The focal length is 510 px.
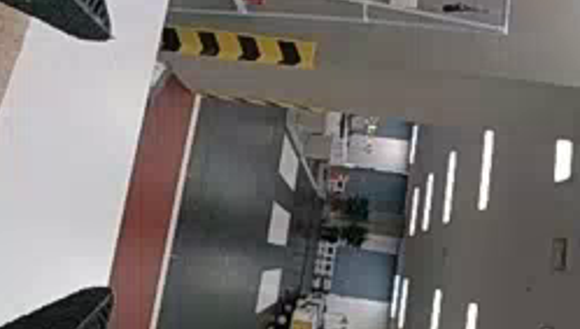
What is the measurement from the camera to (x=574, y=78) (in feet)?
7.070

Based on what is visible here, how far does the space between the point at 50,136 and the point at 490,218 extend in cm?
658.8

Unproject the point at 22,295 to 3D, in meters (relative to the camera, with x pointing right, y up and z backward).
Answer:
(-0.227, -0.111, -0.438)

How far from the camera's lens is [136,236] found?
260.6 cm

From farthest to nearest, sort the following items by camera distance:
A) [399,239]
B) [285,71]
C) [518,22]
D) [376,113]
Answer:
[399,239] → [376,113] → [285,71] → [518,22]

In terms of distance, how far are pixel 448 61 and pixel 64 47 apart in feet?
6.692

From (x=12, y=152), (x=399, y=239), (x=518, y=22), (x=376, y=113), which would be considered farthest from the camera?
(x=399, y=239)

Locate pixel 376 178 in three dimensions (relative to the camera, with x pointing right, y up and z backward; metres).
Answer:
(2.400, -0.382, -13.966)

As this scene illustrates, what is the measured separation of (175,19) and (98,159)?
2.039 metres

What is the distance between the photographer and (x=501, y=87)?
2285 millimetres

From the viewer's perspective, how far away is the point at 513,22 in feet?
7.354

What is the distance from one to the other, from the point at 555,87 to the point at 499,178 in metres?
4.318

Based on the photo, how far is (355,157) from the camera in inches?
540.26

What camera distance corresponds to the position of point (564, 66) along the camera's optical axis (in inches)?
85.43

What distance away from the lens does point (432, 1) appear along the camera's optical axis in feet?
7.574

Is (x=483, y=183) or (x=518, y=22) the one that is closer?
(x=518, y=22)

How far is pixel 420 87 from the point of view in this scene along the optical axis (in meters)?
2.461

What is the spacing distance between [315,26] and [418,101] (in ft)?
2.278

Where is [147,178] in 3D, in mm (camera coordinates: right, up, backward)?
(-738, -72, -2670)

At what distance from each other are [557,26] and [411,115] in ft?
2.982

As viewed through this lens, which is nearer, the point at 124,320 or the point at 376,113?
the point at 124,320

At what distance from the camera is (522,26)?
2231 mm

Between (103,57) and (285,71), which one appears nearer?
(103,57)
